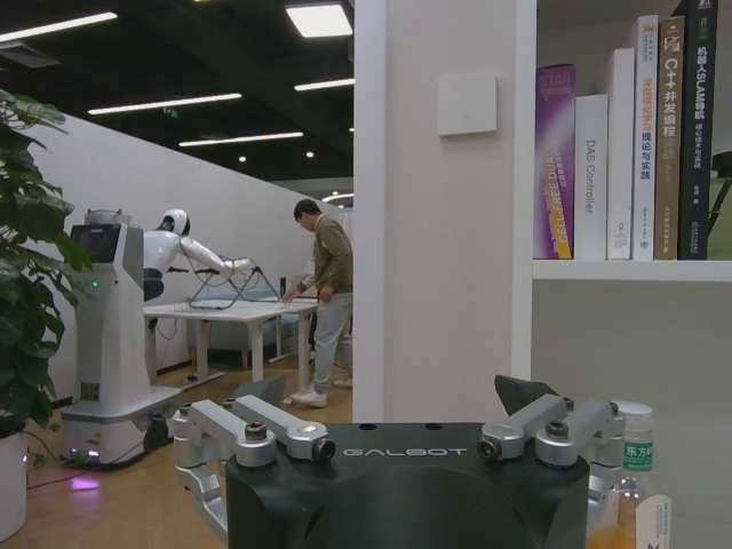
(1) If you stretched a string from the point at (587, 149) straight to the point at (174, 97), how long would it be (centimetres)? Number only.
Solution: 720.5
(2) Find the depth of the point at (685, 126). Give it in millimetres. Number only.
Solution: 424
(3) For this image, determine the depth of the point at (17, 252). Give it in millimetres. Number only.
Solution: 1682
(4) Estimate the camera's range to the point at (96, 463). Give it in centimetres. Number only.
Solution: 225.6
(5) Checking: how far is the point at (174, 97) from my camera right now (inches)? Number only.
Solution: 256.2
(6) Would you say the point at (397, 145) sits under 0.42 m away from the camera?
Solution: No.
